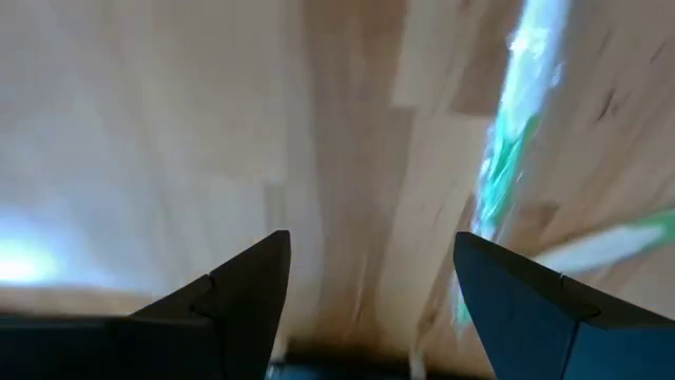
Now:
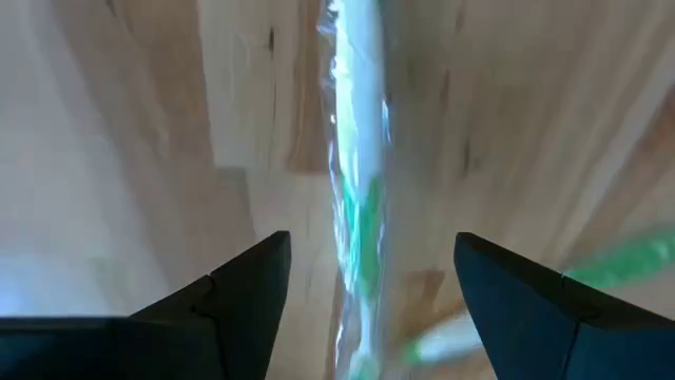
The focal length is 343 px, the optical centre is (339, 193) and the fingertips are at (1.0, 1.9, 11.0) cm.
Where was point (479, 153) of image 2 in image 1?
[621, 97]
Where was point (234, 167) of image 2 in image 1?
[408, 105]
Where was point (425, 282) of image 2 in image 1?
[539, 215]
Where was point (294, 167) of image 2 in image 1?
[457, 107]
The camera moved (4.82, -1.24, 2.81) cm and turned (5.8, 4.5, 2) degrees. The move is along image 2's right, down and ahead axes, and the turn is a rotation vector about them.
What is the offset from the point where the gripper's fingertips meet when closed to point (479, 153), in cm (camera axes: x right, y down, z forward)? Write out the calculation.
In image 1: (621, 97)
Lens distortion: small
Without the rotation = (621, 97) rotated by (-5.8, -4.5, -2) degrees = (570, 129)
Parallax in x = 570 - 479 = 91 px
Pixels from centre = 570 - 339 = 231 px
Depth = (focal length * move right - pixels from centre * move ahead) / parallax = (343 * 4.82 - 231 * 2.81) / 91 = (1653.26 - 649.11) / 91 = 1004.15 / 91 = 11.0 cm
Right of the camera = (x - centre x) * depth / focal length = (479 - 339) * 11.0 / 343 = 4.5 cm
Down from the camera = (y - centre y) * depth / focal length = (153 - 193) * 11.0 / 343 = -1.3 cm
Offset = (right, down, depth) - fingertips = (4.5, -1.3, 11.0) - (1.0, 1.9, 11.0) = (3.5, -3.2, 0.0) cm
Between the fingers? no
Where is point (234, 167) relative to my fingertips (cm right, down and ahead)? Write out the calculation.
In image 1: (408, 105)
Lens distortion: small
Without the rotation = (408, 105) rotated by (-5.8, -4.5, -2) degrees = (377, 140)
Parallax in x = 377 - 234 = 143 px
Pixels from centre = 377 - 339 = 38 px
Depth = (focal length * move right - pixels from centre * move ahead) / parallax = (343 * 4.82 - 38 * 2.81) / 143 = (1653.26 - 106.78) / 143 = 1546.48 / 143 = 10.8 cm
Right of the camera = (x - centre x) * depth / focal length = (234 - 339) * 10.8 / 343 = -3.3 cm
Down from the camera = (y - centre y) * depth / focal length = (167 - 193) * 10.8 / 343 = -0.8 cm
Offset = (right, down, depth) - fingertips = (-3.3, -0.8, 10.8) - (1.0, 1.9, 11.0) = (-4.3, -2.7, -0.2) cm
Between the fingers? no
